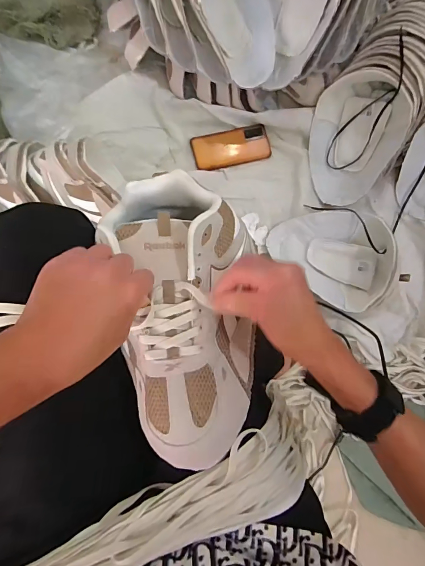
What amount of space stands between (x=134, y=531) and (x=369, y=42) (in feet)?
2.755

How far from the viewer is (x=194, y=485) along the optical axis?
0.318 meters

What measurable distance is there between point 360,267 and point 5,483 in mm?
644

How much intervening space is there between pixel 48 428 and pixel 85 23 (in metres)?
0.808

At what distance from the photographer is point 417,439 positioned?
265 millimetres

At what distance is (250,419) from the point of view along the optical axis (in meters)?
0.332

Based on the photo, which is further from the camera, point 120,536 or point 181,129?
point 181,129

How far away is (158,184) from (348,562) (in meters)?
0.383

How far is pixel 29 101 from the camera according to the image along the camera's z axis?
24.63 inches

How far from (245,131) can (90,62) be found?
0.358 m

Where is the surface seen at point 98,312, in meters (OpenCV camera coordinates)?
(-0.073, 0.018, 0.237)

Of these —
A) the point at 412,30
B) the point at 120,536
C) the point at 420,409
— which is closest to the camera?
the point at 120,536

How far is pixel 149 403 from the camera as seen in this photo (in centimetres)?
31.7

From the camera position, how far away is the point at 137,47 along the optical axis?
64.4 cm

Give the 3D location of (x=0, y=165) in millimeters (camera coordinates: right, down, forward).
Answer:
(-316, -182, 546)

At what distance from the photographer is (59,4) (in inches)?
28.22

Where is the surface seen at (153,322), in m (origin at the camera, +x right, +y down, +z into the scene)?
(-0.050, 0.034, 0.315)

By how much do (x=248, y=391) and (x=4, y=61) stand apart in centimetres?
78.3

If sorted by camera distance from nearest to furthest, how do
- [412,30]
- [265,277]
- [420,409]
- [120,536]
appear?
[265,277]
[120,536]
[412,30]
[420,409]

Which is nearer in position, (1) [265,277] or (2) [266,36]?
(1) [265,277]

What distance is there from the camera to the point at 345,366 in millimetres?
272

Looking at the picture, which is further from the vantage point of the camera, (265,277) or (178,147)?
(178,147)

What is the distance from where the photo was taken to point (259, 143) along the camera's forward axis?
724 mm
